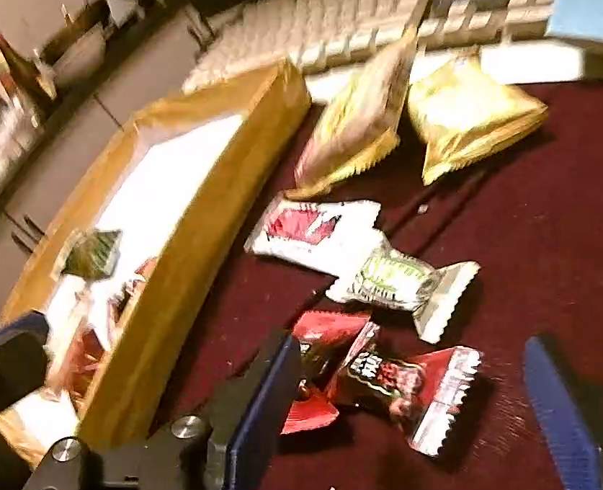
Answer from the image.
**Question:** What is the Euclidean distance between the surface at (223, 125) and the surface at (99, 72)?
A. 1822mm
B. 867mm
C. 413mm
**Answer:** B. 867mm

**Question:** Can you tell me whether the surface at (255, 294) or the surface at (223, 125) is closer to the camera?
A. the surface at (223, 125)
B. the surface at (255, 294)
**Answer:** B. the surface at (255, 294)

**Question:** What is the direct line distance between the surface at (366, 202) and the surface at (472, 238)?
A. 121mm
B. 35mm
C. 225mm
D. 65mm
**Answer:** D. 65mm

